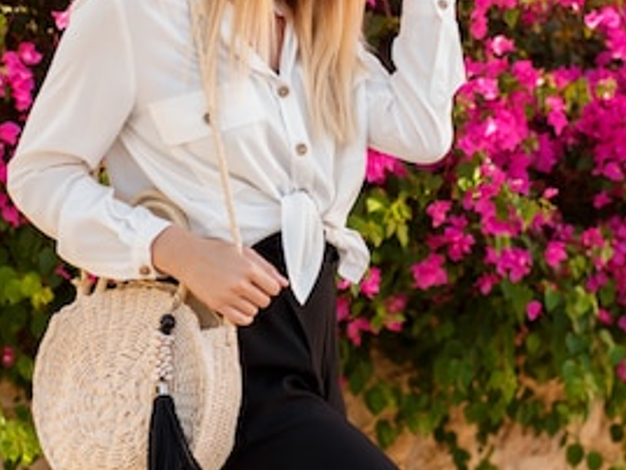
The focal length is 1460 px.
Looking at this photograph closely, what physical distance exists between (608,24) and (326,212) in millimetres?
1865

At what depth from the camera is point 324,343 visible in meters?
2.28

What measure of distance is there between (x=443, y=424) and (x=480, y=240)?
0.68m

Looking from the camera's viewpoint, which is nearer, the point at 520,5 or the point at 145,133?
the point at 145,133

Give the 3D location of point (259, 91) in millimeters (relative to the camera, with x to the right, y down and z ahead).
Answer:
(-82, -218, 2215)

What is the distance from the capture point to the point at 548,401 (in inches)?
180

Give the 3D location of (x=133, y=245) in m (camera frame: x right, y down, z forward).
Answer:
(-0.25, 0.01, 2.03)

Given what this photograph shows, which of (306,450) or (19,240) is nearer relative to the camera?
(306,450)

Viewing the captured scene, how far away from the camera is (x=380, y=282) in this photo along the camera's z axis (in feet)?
12.3

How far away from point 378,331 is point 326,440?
200 cm

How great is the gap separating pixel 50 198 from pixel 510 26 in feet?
6.62

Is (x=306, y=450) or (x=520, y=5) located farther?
(x=520, y=5)

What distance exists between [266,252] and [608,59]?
2.12 m

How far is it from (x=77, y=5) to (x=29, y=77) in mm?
1022

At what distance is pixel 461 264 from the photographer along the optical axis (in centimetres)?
390

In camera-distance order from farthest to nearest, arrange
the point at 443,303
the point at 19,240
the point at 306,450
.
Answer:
the point at 443,303 > the point at 19,240 > the point at 306,450

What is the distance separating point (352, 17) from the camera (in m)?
2.37

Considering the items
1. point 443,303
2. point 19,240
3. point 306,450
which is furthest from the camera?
point 443,303

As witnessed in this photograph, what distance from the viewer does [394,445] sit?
4.31 m

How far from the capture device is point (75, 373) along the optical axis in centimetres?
208

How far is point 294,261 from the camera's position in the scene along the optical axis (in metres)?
2.17

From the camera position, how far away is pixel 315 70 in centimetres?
232

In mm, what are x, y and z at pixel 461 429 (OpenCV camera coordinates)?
(453, 589, 4486)
